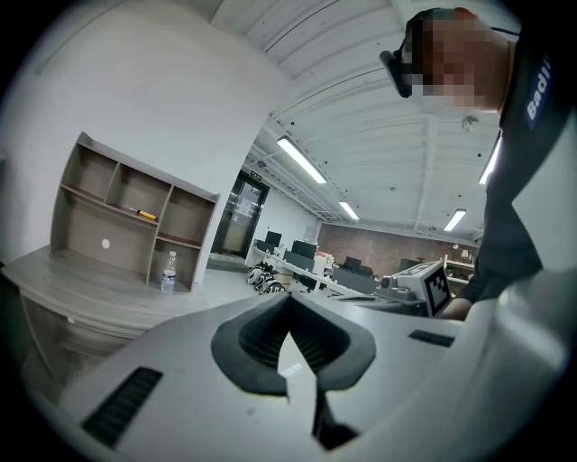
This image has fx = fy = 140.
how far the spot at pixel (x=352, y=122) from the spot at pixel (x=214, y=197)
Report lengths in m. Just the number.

1.83

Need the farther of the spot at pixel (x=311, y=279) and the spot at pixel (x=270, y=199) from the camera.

spot at pixel (x=270, y=199)

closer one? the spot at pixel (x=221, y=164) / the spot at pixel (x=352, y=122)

spot at pixel (x=221, y=164)

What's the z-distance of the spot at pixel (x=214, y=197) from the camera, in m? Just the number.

0.73

